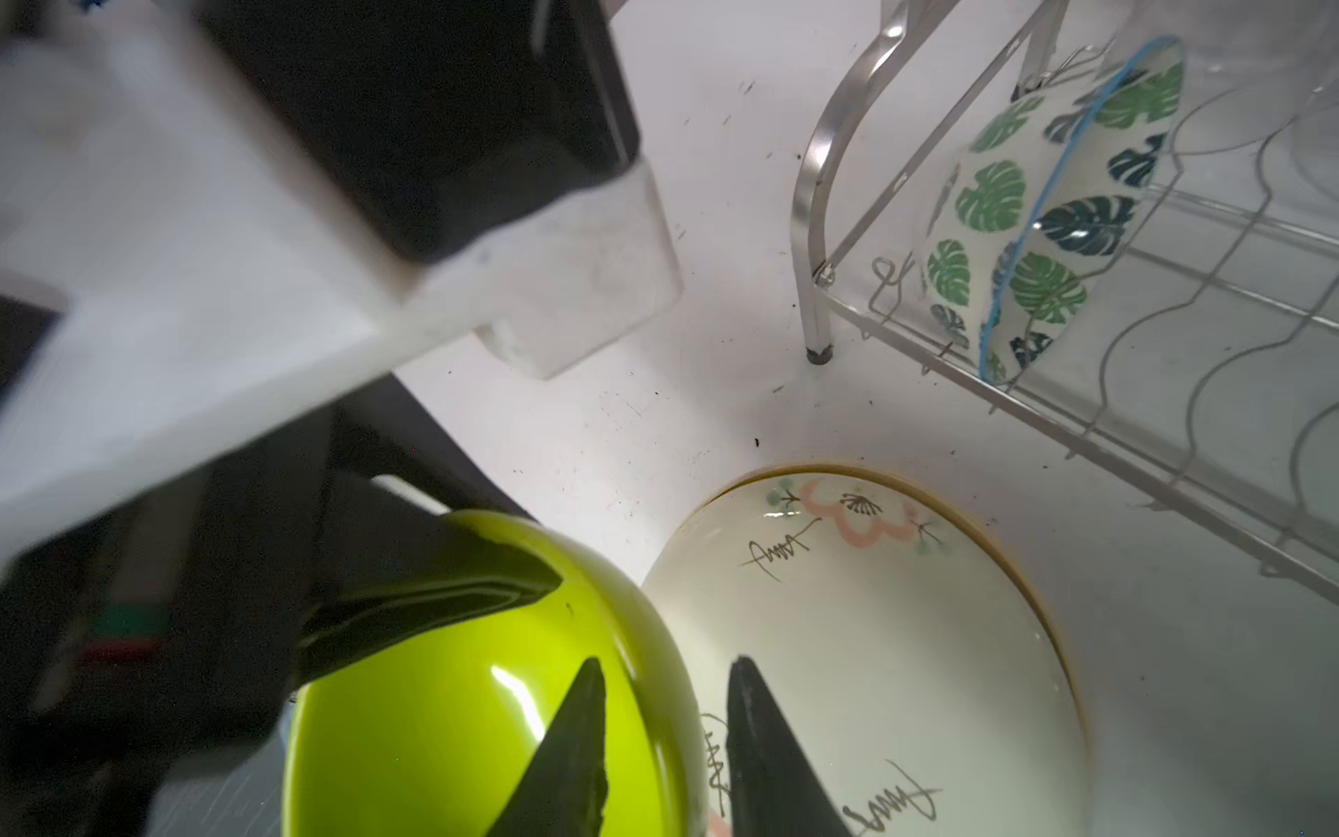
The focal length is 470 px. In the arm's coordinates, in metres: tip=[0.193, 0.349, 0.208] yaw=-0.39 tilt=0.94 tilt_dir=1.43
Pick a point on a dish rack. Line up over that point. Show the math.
Dish rack: pixel (1201, 416)
Going straight down, the gripper lands at: (662, 680)
Offset right in the image ≈ 0.223 m
Offset up in the image ≈ 0.101 m
Image right, in the arm's axes = (cos(yaw), sin(yaw)) = (cos(-0.39), sin(-0.39)) = (0.925, -0.380)
Image up, in the arm's axes = (-sin(yaw), cos(yaw)) = (0.380, 0.925)
Move = offset right * image right + offset up * image up = 0.223 * (0.925, -0.380) + 0.101 * (0.380, 0.925) = (0.245, 0.009) m
New position = tip + move = (0.193, 0.349) + (0.245, 0.009) = (0.438, 0.358) m
Distance to move = sqrt(0.245^2 + 0.009^2) = 0.245 m
Lined up to begin with (within 0.02 m)? 0.245 >= 0.02, so no
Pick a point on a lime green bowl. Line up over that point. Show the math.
Lime green bowl: pixel (420, 727)
Going straight down, the gripper lands at: (662, 680)
Offset right in the image ≈ -0.086 m
Offset up in the image ≈ -0.014 m
Image right, in the arm's axes = (cos(yaw), sin(yaw)) = (cos(-0.39), sin(-0.39)) = (0.925, -0.380)
Image up, in the arm's axes = (-sin(yaw), cos(yaw)) = (0.380, 0.925)
Move = offset right * image right + offset up * image up = -0.086 * (0.925, -0.380) + (-0.014) * (0.380, 0.925) = (-0.085, 0.020) m
New position = tip + move = (0.193, 0.349) + (-0.085, 0.020) = (0.108, 0.369) m
Distance to move = sqrt((-0.085)^2 + 0.020^2) = 0.087 m
Lined up to begin with (within 0.02 m)? 0.087 >= 0.02, so no
